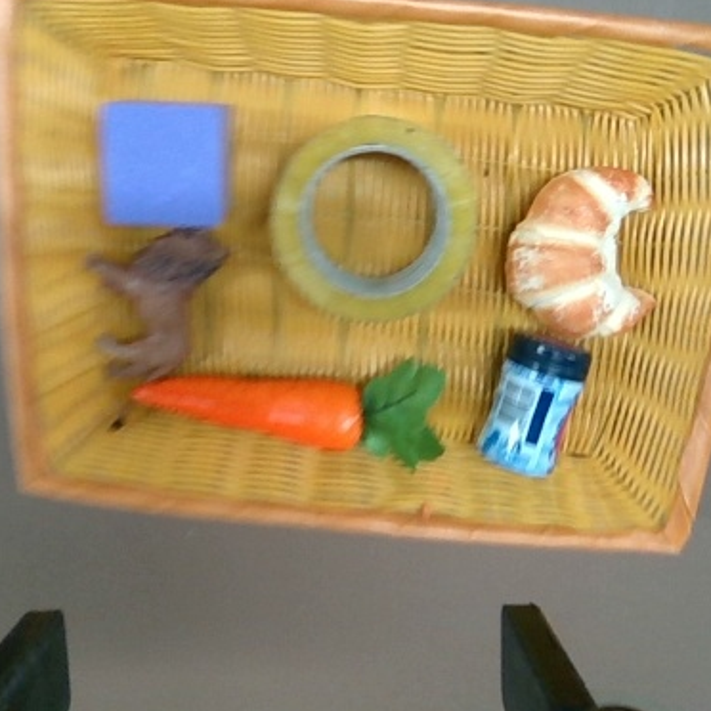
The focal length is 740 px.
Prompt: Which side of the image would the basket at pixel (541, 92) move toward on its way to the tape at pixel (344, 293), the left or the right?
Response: Left

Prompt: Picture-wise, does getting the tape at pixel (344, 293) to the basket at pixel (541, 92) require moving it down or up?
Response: Up

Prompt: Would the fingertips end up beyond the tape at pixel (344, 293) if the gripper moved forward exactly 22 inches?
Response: Yes

